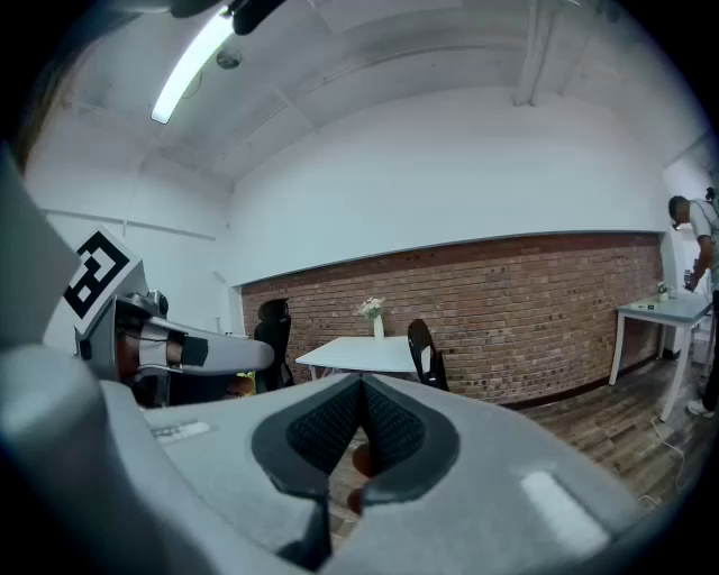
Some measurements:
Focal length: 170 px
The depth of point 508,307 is 104cm.
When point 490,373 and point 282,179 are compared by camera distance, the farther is point 282,179.
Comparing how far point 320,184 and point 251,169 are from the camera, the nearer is point 320,184.
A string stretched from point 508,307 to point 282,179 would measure 255cm.
